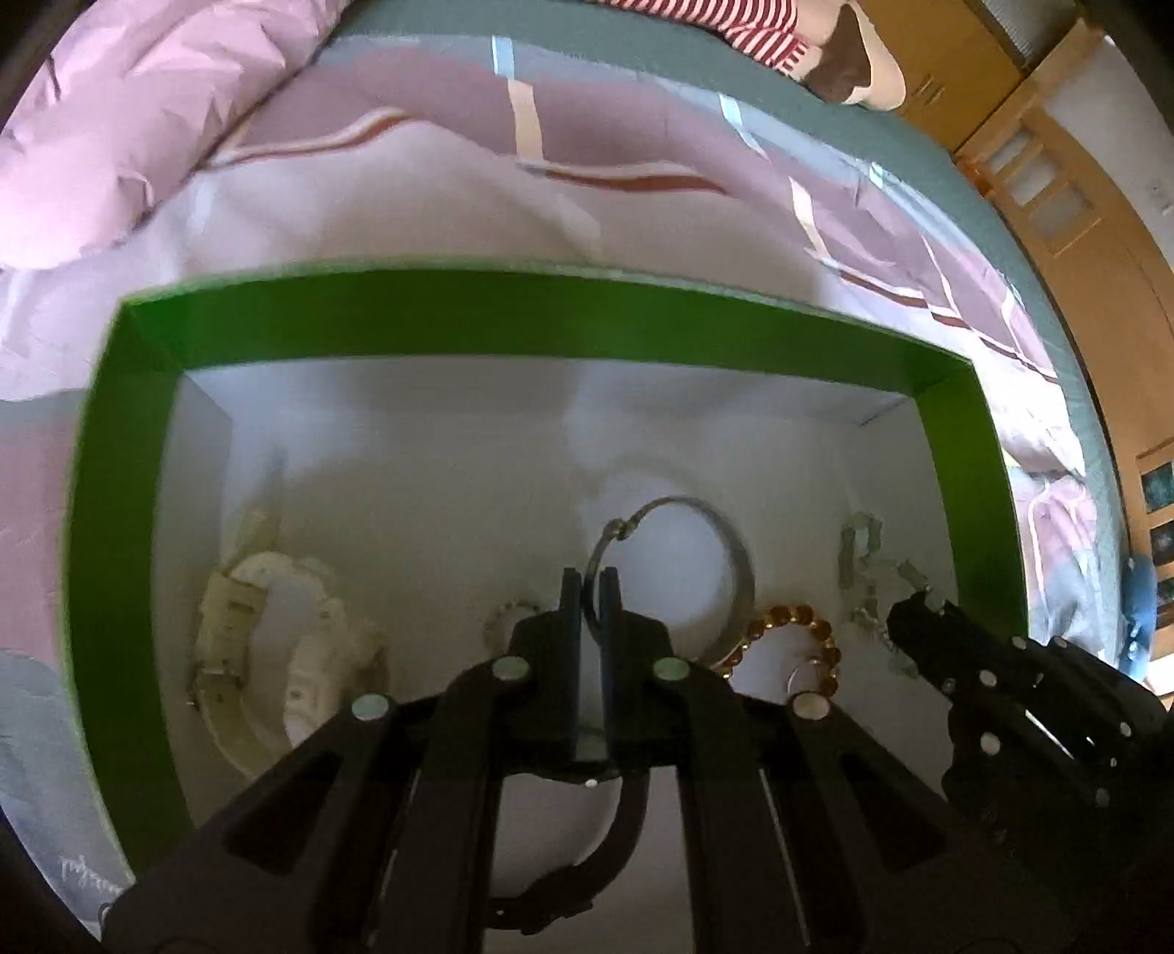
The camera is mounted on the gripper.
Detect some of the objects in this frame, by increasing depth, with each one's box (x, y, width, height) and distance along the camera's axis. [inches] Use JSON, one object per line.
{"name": "white wristwatch", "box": [192, 550, 190, 229], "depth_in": 3.2}
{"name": "small silver ring", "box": [482, 600, 61, 56], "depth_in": 5.0}
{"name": "brown beaded bracelet", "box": [715, 605, 127, 94], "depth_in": 5.8}

